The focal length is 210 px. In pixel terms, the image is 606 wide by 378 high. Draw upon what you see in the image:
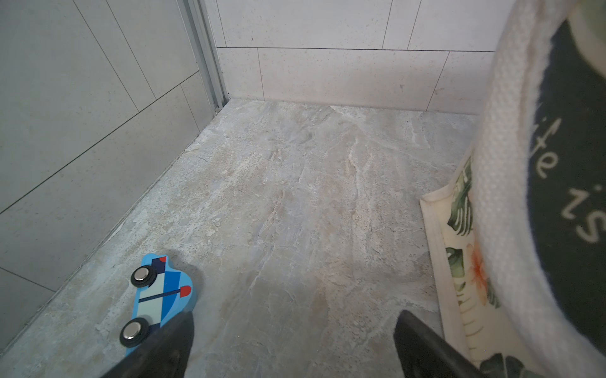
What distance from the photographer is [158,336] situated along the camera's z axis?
76 mm

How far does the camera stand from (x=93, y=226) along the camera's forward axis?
0.25 metres

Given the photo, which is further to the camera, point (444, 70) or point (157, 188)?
point (444, 70)

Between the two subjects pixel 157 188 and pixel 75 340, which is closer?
pixel 75 340

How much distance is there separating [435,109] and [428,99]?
0.02m

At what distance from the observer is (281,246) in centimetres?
19.9

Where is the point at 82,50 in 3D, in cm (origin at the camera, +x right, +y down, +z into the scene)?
(-22.5, -14.7, 22.5)

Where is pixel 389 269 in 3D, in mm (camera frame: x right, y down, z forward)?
(79, 57, 179)

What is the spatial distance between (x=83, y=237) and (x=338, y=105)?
0.41 meters

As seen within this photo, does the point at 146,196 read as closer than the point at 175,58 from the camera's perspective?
Yes

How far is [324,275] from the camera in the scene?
7.04 inches

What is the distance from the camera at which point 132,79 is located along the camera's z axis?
278 millimetres

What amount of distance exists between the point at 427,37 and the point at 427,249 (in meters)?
0.30

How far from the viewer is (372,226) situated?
8.14 inches

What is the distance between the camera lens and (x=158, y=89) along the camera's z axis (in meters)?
0.32

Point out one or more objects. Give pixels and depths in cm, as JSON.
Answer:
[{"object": "blue toy car", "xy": [160, 294], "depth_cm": 15.9}]

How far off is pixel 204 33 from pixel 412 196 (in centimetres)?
40.9

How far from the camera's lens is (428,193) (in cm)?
21.9
